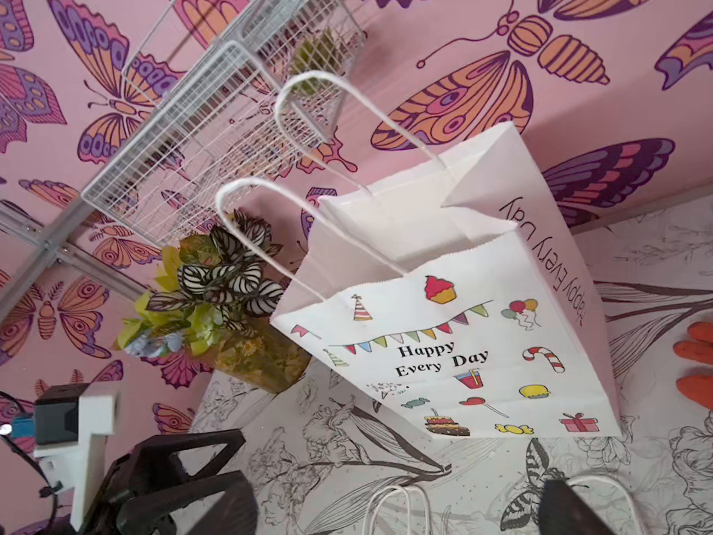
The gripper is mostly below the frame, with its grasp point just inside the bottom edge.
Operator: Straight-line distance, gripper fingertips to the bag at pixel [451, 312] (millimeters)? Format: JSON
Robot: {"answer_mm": 178}
